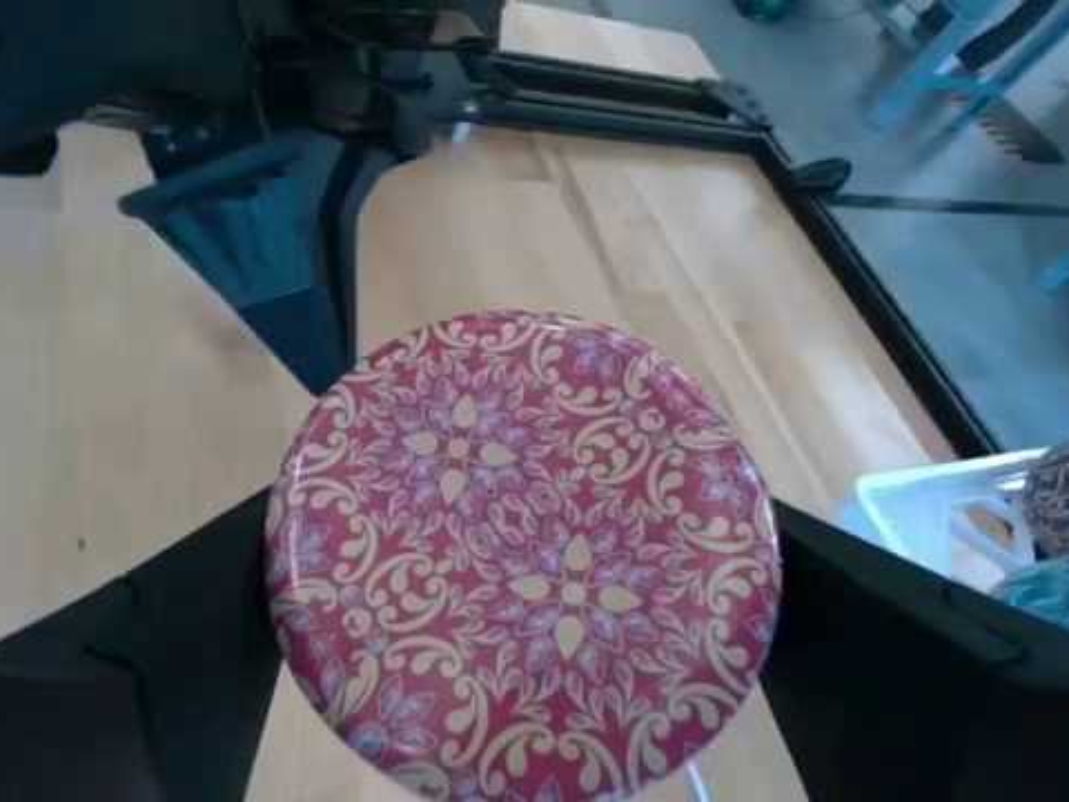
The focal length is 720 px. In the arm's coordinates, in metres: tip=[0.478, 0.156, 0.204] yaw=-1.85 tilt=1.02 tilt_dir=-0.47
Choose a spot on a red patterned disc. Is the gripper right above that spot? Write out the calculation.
Red patterned disc: at (524, 544)
Going straight down, the gripper lands at: (519, 522)
Offset right in the picture ≈ -0.008 m
Offset up in the picture ≈ -0.013 m
Picture right, in the arm's axes = (cos(yaw), sin(yaw)) = (cos(-1.85), sin(-1.85)) = (-0.276, -0.961)
Picture up, in the arm's axes = (-sin(yaw), cos(yaw)) = (0.961, -0.276)
Move = offset right × picture right + offset up × picture up = -0.008 × (-0.276, -0.961) + (-0.013) × (0.961, -0.276) = (-0.010, 0.011) m
New position = tip + move = (0.478, 0.156) + (-0.010, 0.011) = (0.468, 0.167) m
Length of the move = √((-0.010)² + 0.011²) = 0.015 m
Lined up (within 0.02 m)? 0.015 < 0.02, so yes
